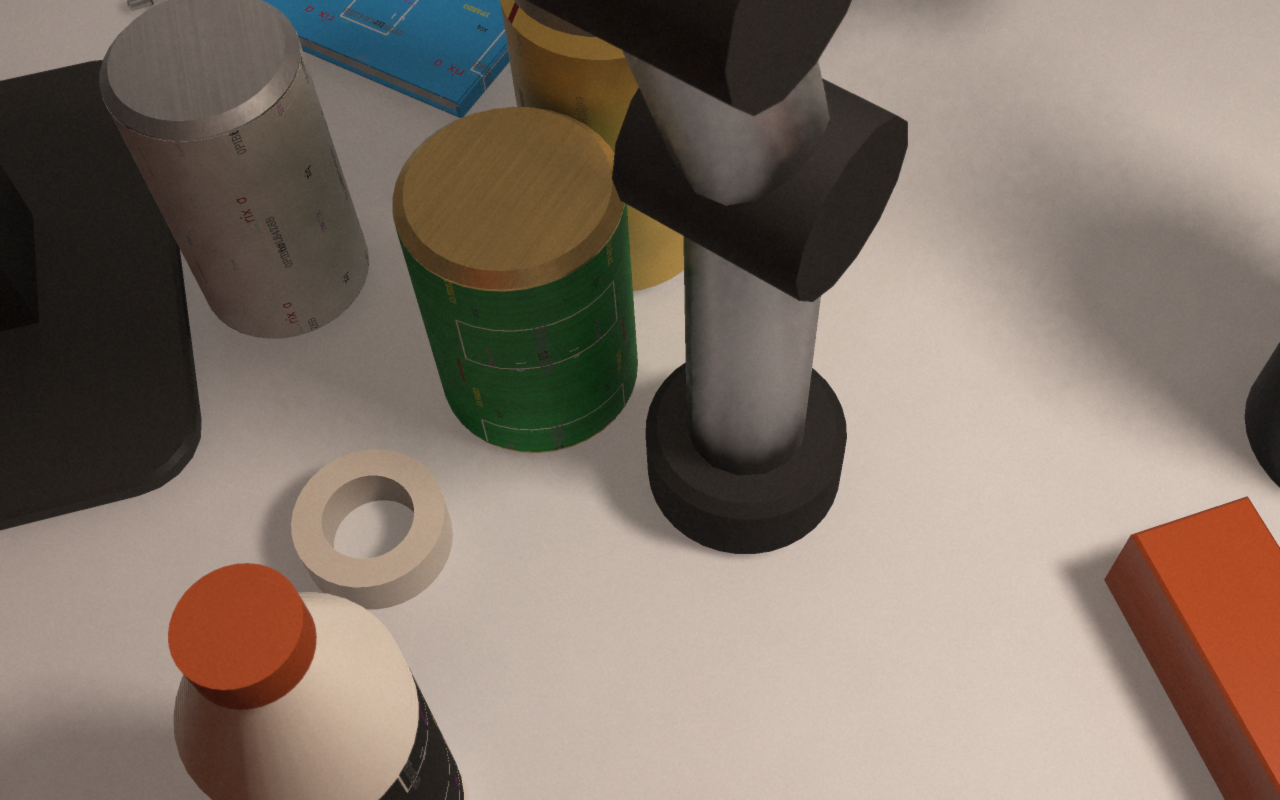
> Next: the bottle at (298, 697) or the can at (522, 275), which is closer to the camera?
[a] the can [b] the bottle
[b] the bottle
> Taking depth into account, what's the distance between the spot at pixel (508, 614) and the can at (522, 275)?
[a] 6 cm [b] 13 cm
[b] 13 cm
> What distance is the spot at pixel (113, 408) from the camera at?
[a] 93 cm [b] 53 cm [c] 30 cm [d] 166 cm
[b] 53 cm
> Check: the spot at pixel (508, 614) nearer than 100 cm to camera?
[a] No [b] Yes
[b] Yes
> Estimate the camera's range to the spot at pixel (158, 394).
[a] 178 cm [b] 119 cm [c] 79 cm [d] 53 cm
[d] 53 cm
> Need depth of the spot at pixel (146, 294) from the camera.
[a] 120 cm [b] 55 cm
[b] 55 cm
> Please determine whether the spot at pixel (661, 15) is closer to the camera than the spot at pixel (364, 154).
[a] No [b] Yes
[b] Yes
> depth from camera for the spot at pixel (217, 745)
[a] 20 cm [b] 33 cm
[b] 33 cm
